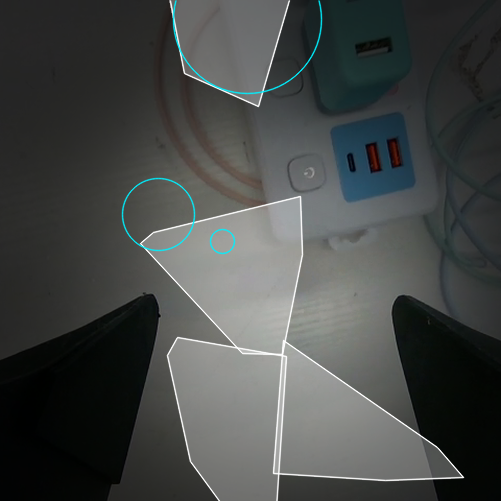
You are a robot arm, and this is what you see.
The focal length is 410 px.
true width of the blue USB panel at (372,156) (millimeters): 34
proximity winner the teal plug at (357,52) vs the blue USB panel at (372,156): teal plug
